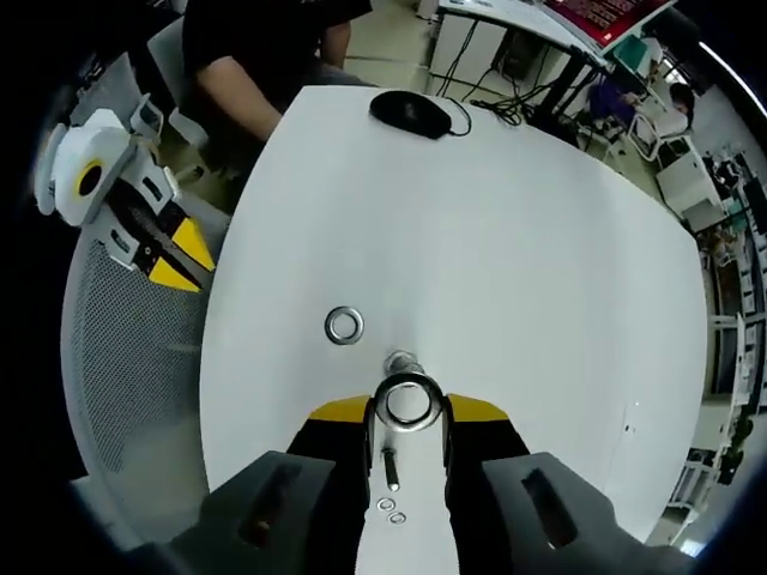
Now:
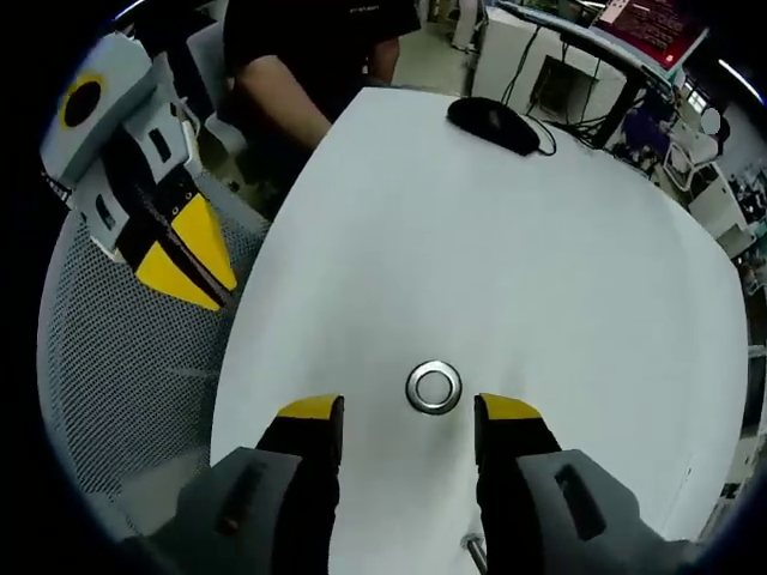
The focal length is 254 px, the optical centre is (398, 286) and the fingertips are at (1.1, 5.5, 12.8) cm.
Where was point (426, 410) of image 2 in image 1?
[339, 341]
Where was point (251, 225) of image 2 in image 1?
[216, 222]
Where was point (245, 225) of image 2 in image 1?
[212, 222]
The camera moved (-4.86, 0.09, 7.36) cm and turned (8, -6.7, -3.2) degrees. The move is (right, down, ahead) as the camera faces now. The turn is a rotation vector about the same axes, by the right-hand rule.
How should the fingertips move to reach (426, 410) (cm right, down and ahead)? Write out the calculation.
In image 1: (339, 341)
Lens distortion: too large to triangulate
Estimated depth ≈ 14.8 cm
Right of the camera ≈ 1.7 cm
Down from the camera ≈ 7.9 cm
From the fingertips = (right, down, depth) − fingertips = (1.7, 7.9, 14.8) − (1.1, 5.5, 12.8) = (0.6, 2.4, 2.0) cm
Between the fingers? no
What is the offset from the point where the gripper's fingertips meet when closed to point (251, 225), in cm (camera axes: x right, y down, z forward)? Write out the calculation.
In image 1: (216, 222)
Lens distortion: too large to triangulate
Estimated depth ≈ 18.6 cm
Right of the camera ≈ -12.6 cm
Down from the camera ≈ -5.2 cm
From the fingertips = (right, down, depth) − fingertips = (-12.6, -5.2, 18.6) − (1.1, 5.5, 12.8) = (-13.7, -10.7, 5.8) cm
Between the fingers? no
